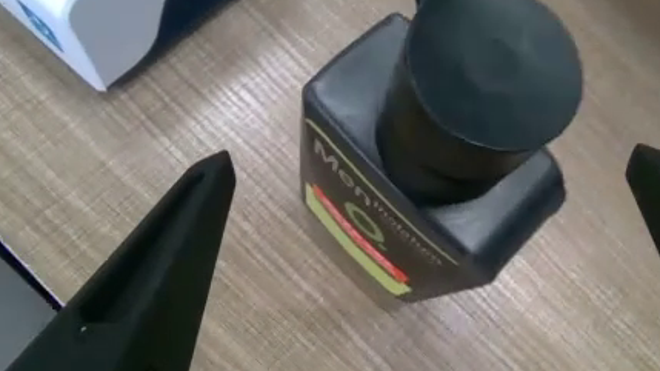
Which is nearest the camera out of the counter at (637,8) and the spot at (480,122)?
the spot at (480,122)

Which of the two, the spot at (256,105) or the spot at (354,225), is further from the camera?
the spot at (256,105)

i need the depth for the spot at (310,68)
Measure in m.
0.233 m

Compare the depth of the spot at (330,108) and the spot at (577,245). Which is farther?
the spot at (577,245)

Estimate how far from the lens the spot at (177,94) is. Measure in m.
0.223 m

